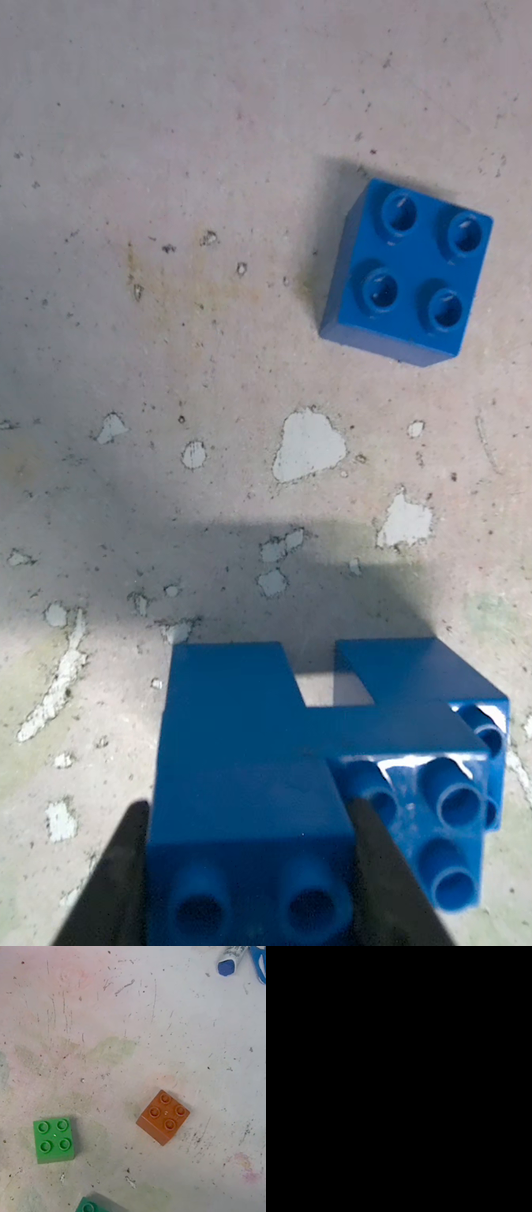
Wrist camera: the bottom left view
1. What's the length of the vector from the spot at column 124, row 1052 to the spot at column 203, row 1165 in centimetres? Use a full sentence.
The distance separating the spot at column 124, row 1052 and the spot at column 203, row 1165 is roughly 12.1cm.
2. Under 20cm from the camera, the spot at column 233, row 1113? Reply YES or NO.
NO.
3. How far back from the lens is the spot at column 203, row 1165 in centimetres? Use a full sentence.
The range from the camera to the spot at column 203, row 1165 is 31.8cm.
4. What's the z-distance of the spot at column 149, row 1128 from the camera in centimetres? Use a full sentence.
The spot at column 149, row 1128 appears at a camera distance of 30.7cm.
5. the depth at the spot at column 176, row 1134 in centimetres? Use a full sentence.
By my estimate, the spot at column 176, row 1134 is 32.5cm from the camera.
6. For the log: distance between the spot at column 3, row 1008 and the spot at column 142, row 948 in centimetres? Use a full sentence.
The estimated distance from the spot at column 142, row 948 to the spot at column 3, row 1008 is 16.5cm.
